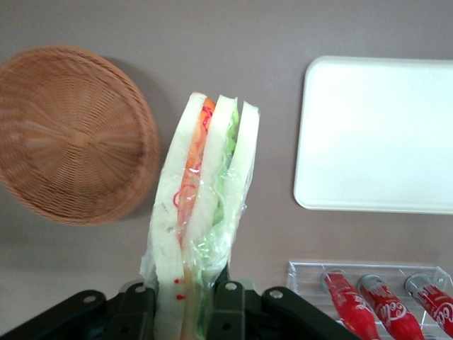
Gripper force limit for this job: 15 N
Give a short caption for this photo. Gripper holding a wrapped sandwich
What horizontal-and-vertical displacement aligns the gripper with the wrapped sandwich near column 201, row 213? 0.1 cm left and 3.9 cm up
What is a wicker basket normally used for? It is used for holding or serving items such as bread or fruit.
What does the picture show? A robot gripper holds a wrapped sandwich over a grey surface with a round wicker basket, a white tray and a clear bin of red bottles.
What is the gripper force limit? 15 N
